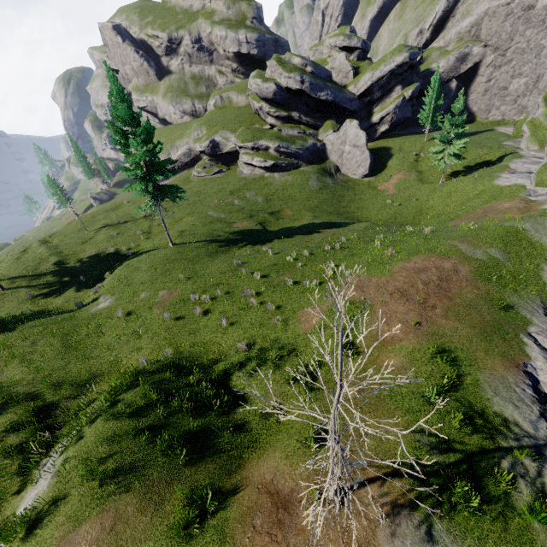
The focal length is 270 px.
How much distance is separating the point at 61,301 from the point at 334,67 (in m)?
55.7

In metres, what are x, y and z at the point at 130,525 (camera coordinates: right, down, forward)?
(-4.45, 7.83, 8.51)

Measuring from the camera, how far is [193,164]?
177 ft

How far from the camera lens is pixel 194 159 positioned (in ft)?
175

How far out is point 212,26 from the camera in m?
58.4

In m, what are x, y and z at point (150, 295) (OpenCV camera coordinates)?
(-9.57, 1.70, 21.34)

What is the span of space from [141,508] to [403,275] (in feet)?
54.6

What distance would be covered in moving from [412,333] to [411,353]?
1.30m

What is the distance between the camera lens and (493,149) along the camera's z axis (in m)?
40.6

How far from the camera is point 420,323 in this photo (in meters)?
14.0

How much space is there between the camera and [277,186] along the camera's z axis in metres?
42.9

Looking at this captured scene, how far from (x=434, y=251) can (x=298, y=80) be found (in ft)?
127

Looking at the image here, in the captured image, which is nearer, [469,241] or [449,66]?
[469,241]

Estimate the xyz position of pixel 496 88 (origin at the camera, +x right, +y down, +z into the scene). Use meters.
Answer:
(39.81, -33.09, 48.91)

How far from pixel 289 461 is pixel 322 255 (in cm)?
1697

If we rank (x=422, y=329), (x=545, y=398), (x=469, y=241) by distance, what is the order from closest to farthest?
(x=545, y=398) → (x=422, y=329) → (x=469, y=241)

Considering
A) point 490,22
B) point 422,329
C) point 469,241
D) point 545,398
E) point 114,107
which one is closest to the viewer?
point 545,398

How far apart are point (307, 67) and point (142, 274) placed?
43.0m

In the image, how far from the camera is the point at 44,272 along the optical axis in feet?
99.6

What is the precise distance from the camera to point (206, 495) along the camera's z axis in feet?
30.1

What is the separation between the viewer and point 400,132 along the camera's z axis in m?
56.6

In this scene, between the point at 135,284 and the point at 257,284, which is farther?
the point at 135,284
